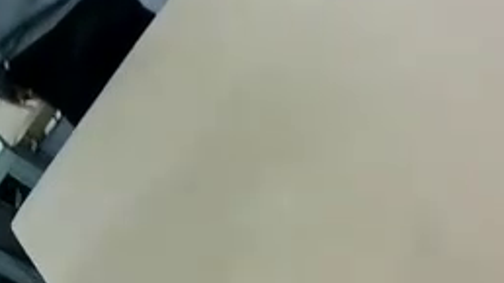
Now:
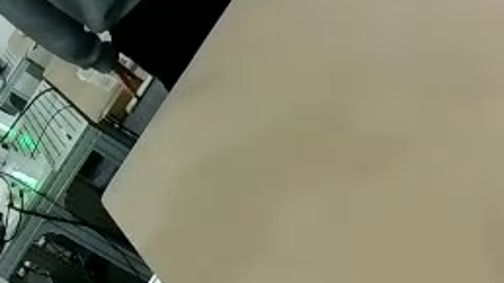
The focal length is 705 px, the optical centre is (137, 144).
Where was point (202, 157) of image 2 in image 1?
[111, 186]
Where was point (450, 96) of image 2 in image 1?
[359, 134]
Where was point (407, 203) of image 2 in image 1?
[312, 242]
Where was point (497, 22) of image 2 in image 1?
[410, 60]
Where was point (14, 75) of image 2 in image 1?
out of view
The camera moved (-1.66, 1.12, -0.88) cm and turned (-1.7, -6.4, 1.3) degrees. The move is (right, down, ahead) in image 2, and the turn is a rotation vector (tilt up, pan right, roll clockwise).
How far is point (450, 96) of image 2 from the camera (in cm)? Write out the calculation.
In image 1: (359, 134)
Lens distortion: too large to triangulate
Depth by eye ≈ 61.4 cm
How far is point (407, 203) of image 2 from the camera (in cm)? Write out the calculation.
In image 1: (312, 242)
Lens distortion: too large to triangulate
Depth by eye ≈ 59.1 cm
